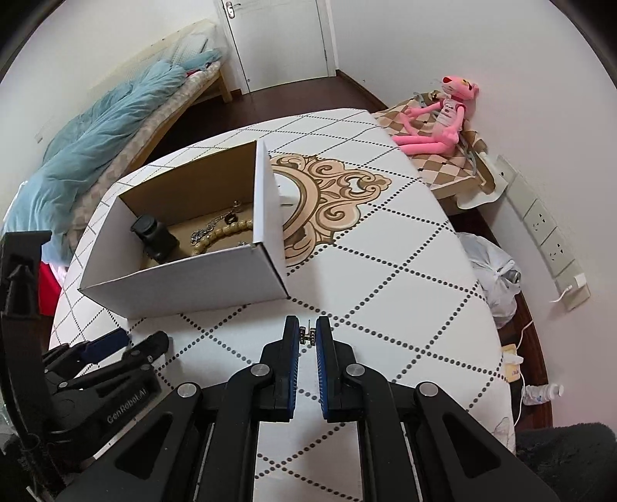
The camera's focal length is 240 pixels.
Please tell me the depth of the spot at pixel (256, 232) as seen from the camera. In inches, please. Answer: 4.9
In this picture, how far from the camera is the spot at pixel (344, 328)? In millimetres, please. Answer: 161
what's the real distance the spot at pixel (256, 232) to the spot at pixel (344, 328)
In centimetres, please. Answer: 9.0
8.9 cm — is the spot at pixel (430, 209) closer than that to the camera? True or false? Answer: False
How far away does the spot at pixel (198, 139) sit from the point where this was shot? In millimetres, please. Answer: 1381
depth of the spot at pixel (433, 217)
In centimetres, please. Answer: 19.9
